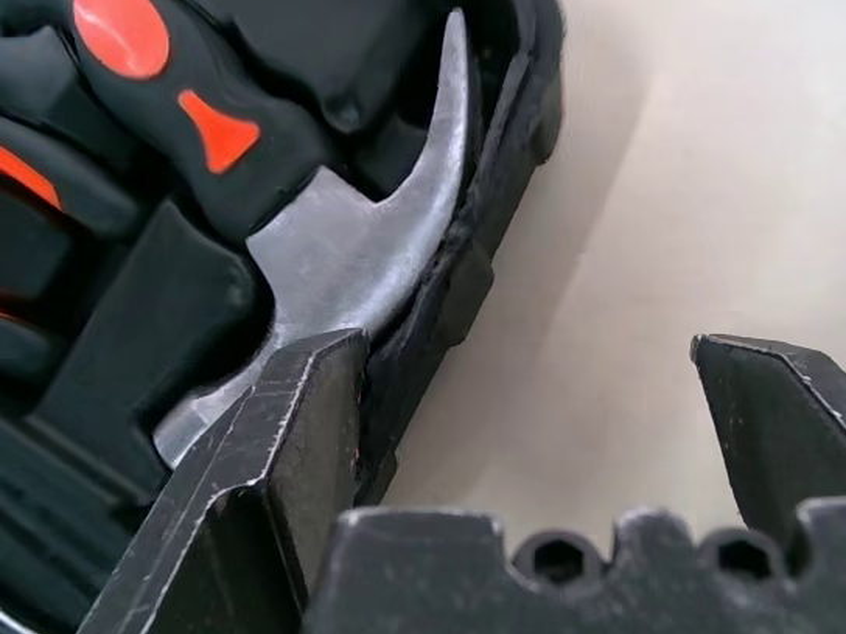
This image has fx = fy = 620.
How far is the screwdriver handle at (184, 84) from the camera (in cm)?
13.3
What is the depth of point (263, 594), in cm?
6.3
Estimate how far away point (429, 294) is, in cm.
11.2
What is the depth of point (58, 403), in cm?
12.9
